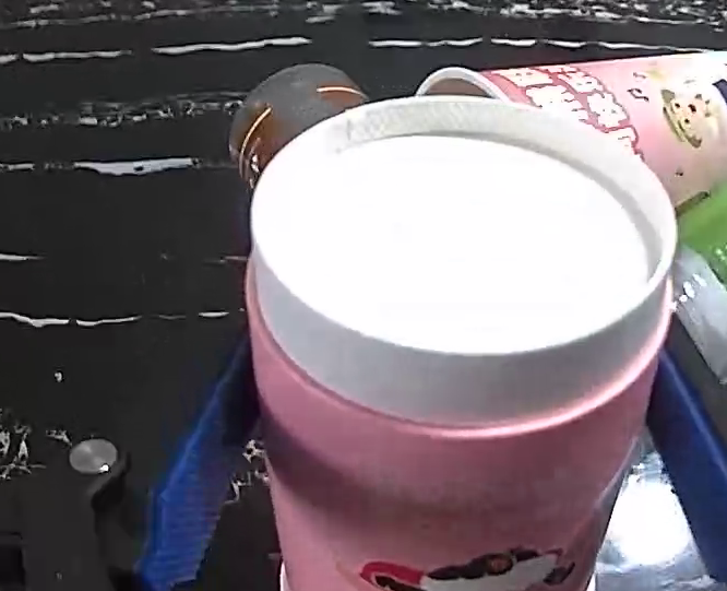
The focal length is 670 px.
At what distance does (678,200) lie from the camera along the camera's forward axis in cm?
22.1

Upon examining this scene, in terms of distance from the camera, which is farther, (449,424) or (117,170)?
(117,170)

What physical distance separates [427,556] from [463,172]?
0.059m

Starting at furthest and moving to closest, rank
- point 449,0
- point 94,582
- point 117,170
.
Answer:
point 449,0, point 117,170, point 94,582

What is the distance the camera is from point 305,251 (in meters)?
0.084

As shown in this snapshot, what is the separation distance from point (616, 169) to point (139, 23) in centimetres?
36.1

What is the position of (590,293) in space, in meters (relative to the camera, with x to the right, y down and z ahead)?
(0.028, 0.000, 0.080)

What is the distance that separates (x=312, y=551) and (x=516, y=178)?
0.072 meters

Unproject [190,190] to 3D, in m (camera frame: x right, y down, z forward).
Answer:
(-0.077, -0.044, 0.290)

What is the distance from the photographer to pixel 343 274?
8.2 centimetres

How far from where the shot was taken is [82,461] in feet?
0.274

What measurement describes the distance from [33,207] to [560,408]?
273mm

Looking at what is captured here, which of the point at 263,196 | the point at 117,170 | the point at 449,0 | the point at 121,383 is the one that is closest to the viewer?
the point at 263,196

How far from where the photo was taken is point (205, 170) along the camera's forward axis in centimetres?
29.7

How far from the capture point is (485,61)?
0.352 m

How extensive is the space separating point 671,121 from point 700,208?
1.29 inches

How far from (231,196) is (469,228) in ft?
0.706

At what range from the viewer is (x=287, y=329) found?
0.083m

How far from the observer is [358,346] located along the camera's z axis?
76mm

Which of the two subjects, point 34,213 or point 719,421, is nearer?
point 719,421

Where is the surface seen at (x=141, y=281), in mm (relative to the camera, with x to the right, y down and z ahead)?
(-89, -3, 260)

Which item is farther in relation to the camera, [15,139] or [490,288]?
[15,139]

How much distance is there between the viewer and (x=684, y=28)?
0.382 m
